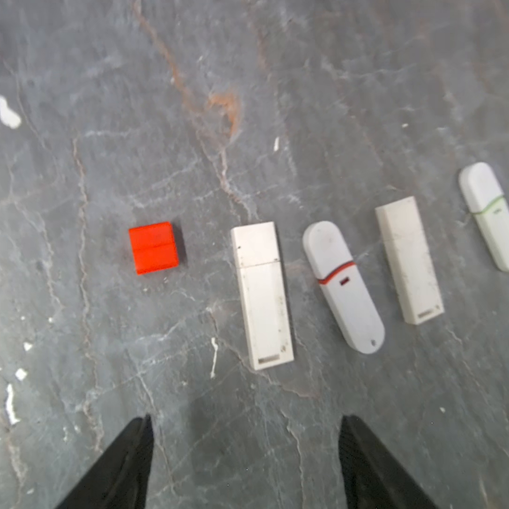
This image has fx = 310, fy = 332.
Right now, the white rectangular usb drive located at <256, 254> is 61 mm from the gripper tips.
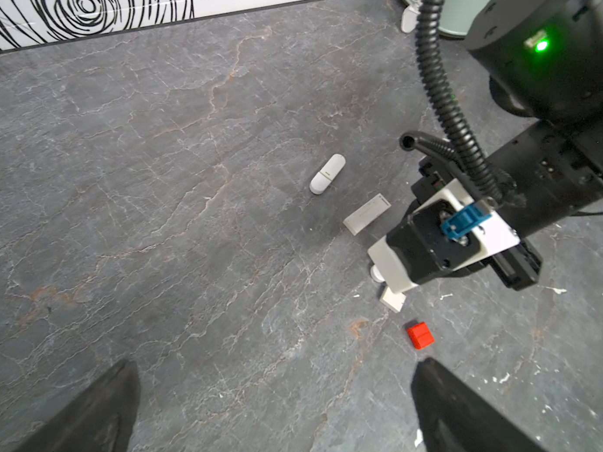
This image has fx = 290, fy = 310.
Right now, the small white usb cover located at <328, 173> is 249 mm from the gripper tips.
